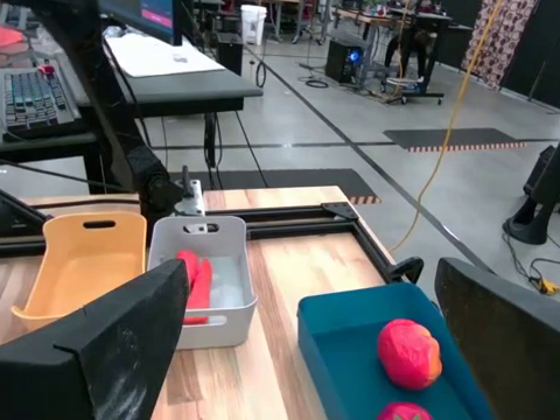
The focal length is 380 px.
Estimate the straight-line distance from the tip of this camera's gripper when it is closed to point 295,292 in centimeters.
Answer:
50.9

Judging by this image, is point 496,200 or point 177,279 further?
point 496,200

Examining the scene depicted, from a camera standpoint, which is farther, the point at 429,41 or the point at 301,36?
the point at 301,36

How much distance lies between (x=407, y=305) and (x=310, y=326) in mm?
151

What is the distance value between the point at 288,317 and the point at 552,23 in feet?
21.226

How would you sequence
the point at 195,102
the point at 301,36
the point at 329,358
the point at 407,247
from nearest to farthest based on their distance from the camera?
the point at 329,358
the point at 195,102
the point at 407,247
the point at 301,36

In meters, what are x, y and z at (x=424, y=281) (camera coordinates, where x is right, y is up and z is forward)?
(0.764, -0.382, 2.017)

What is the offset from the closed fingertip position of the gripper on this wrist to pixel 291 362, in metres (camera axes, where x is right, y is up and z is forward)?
(0.004, -0.180, 0.386)

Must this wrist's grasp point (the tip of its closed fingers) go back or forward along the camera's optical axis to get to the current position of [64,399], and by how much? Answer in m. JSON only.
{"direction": "back", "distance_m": 0.054}

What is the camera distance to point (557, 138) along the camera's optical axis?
14.472 feet

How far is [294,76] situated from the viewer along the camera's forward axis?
537.6cm

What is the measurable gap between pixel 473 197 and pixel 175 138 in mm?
2418

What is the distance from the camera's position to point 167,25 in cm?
84.7

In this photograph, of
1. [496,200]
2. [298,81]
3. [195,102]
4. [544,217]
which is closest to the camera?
[195,102]

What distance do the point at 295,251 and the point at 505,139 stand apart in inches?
170.90

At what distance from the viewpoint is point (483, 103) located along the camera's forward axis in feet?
17.666

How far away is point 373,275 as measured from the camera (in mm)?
658

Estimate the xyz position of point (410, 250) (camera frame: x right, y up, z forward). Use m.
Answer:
(0.765, -0.238, 2.242)

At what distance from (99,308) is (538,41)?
270.26 inches

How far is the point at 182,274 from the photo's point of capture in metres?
0.100

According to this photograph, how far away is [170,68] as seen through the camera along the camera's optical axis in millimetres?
1081

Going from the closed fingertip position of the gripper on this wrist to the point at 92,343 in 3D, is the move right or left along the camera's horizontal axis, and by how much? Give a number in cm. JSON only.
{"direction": "left", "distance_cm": 4.1}

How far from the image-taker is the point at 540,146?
162.14 inches

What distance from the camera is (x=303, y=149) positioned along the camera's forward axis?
3284 millimetres

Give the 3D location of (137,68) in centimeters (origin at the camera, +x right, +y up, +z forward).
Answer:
(-39.1, 38.7, 103.7)

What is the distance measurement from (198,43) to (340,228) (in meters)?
0.885

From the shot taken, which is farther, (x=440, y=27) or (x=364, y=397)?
(x=440, y=27)
